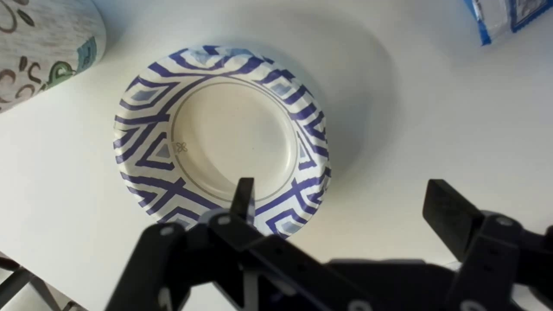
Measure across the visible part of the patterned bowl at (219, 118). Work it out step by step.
True size ≈ 14.1 cm
Edge pixels: (115, 129), (327, 148)
Size in the image = √((327 - 115)² + (148 - 129)²) = 213 px
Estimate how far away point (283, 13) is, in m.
0.21
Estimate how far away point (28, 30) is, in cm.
15.3
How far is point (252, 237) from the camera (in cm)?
10.0
